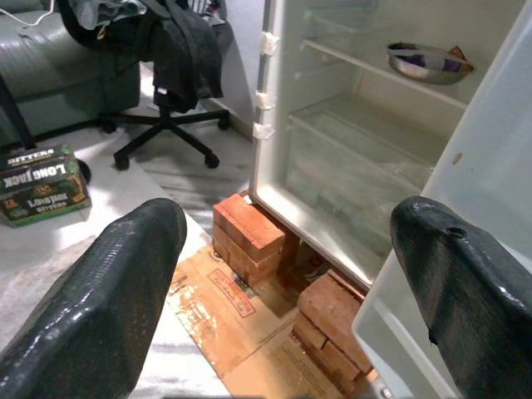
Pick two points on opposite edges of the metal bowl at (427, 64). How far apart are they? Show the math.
Physical size ≈ 14.0 cm
Edge pixels: (388, 57), (470, 72)
Apparent size = √((470 − 388)² + (72 − 57)²) = 83 px
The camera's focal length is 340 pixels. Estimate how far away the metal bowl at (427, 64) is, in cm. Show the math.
Distance = focal length × physical size / apparent size = 340 × 14.0 / 83 = 57.3 cm
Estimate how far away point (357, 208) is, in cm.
80.0
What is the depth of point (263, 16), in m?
0.654
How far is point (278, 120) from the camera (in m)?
0.810
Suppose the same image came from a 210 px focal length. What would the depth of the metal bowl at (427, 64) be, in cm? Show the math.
Distance = focal length × physical size / apparent size = 210 × 14.0 / 83 = 35.4 cm
